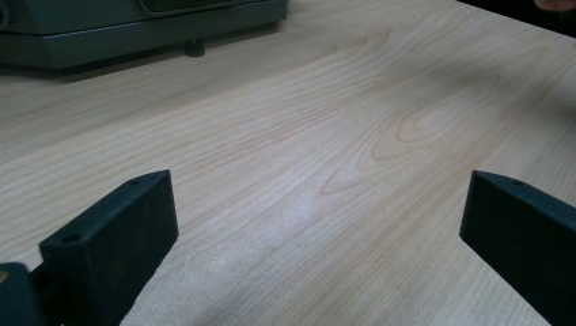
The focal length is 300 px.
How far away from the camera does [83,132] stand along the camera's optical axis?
24.4cm

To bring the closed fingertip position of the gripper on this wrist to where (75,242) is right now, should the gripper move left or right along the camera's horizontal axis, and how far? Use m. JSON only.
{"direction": "left", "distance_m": 0.050}

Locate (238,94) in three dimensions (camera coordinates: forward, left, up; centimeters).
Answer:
(30.7, 5.1, 7.2)

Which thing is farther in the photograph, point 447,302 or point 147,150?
point 147,150

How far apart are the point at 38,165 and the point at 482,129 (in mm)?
406

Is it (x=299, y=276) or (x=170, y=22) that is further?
(x=170, y=22)

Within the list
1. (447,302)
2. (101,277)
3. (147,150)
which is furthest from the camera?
(147,150)

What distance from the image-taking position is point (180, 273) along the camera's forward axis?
0.17 m

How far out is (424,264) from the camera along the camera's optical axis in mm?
193

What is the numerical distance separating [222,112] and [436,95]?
253mm

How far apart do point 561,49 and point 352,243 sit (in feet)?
1.89

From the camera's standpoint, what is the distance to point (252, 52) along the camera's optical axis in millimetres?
375

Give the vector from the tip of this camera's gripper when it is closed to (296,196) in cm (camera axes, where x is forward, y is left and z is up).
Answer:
(10.8, 0.3, -1.7)

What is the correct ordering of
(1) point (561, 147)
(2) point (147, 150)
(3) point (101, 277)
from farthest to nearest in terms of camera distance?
(1) point (561, 147) → (2) point (147, 150) → (3) point (101, 277)

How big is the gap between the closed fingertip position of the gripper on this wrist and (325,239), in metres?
0.10

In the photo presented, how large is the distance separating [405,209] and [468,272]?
56 millimetres

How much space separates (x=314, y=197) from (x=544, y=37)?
1.980 ft

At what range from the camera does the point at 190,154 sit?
0.24 meters

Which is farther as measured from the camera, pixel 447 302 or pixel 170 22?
pixel 170 22

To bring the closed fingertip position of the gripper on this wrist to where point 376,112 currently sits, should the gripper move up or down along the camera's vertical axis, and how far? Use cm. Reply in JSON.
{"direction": "up", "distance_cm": 6.2}

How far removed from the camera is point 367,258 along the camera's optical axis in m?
0.19

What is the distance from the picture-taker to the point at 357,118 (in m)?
0.30

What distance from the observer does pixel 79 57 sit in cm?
28.0

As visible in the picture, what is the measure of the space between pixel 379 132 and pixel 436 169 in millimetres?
62

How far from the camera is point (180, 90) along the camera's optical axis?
30.2 cm

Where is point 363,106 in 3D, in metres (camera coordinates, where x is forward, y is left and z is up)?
(0.319, -0.082, 0.062)

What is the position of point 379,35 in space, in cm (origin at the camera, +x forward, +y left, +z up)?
(46.0, -14.4, 20.0)
